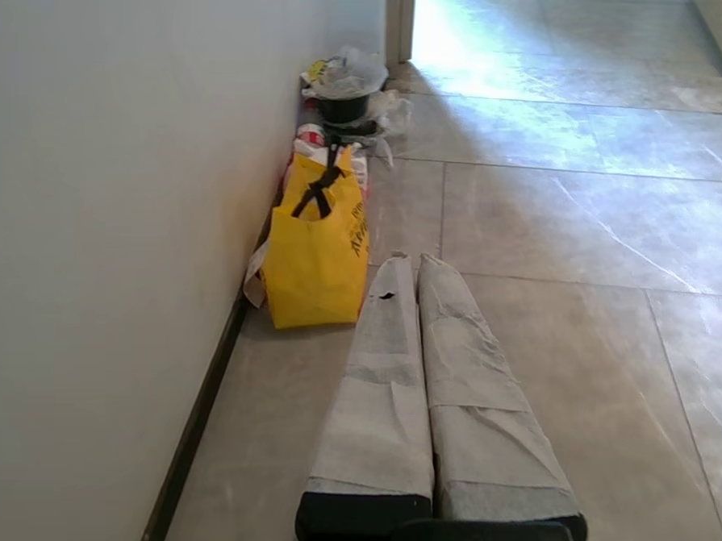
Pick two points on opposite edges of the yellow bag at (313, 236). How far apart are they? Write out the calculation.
Actual size ~ 30.5 cm
Edges: (306, 157), (321, 323)
Apparent size = sqrt((321 - 306)**2 + (323 - 157)**2) = 167 px
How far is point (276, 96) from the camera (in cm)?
112.3
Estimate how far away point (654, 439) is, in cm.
83.4
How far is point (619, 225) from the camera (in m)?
1.205
